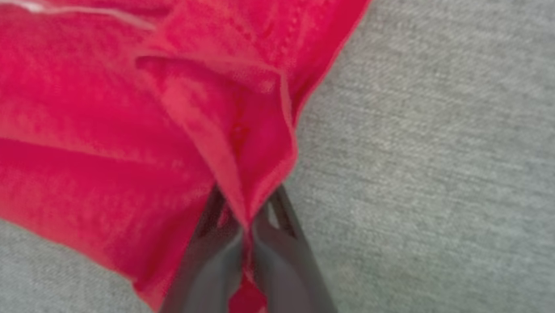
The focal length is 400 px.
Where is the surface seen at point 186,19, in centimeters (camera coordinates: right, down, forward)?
(-2.0, -3.0, 8.3)

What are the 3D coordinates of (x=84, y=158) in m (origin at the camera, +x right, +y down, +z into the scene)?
(-0.050, 0.001, 0.098)

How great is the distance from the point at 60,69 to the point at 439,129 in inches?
3.48

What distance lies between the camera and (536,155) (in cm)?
8.8

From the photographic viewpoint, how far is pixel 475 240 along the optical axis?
9.4 cm

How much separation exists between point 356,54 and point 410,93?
0.046 feet

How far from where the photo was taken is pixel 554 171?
0.291 ft

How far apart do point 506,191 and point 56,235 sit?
0.357ft

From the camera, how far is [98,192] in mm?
98

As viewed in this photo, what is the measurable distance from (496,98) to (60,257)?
11.5 cm

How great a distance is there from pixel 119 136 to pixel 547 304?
0.349ft

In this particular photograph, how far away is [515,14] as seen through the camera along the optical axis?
3.23 inches

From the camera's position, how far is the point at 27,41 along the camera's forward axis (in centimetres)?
8.9

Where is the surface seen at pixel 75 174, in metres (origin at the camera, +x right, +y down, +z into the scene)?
(-0.052, 0.005, 0.098)

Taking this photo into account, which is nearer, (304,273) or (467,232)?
(304,273)

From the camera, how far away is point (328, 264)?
0.099m

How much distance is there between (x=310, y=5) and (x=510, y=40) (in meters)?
0.041

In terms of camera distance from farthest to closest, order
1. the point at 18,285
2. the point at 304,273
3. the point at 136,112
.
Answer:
the point at 18,285
the point at 136,112
the point at 304,273

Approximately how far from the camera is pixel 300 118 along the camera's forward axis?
0.091 metres

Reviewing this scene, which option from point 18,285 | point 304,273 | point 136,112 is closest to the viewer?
point 304,273

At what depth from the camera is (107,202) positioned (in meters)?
0.098

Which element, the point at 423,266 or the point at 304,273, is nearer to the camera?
the point at 304,273
